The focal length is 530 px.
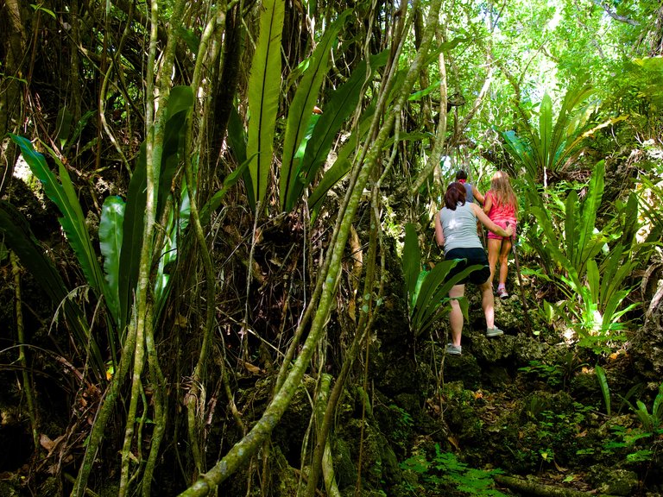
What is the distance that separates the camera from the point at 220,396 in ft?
5.10

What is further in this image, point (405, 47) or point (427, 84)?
point (405, 47)

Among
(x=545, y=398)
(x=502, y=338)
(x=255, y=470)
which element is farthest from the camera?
(x=502, y=338)

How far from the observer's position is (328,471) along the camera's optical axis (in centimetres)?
131

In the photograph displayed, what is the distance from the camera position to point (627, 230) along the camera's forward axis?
398cm

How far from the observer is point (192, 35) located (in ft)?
5.09

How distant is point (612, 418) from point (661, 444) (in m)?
0.54

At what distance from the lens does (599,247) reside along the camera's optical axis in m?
3.77

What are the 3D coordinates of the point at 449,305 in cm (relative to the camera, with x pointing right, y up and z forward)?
(68, -33, 300)

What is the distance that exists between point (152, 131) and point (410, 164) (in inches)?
92.8

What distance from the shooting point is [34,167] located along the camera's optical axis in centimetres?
142

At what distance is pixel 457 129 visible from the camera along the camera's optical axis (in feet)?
12.0

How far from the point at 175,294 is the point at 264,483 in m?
0.56

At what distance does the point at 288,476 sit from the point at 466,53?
6.15 meters

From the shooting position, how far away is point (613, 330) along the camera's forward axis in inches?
126

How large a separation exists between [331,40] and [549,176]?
4.57 meters

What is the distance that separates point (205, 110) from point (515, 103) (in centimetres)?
501

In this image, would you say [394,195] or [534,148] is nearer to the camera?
[394,195]

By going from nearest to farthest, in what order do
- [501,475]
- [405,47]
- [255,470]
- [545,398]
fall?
[255,470] < [501,475] < [545,398] < [405,47]

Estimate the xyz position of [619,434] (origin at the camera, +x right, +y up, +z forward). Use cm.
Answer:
(143, -93, 254)

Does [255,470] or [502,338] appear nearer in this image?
[255,470]

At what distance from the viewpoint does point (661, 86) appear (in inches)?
197

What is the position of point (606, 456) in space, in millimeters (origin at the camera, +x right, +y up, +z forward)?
(1318, -995, 2455)
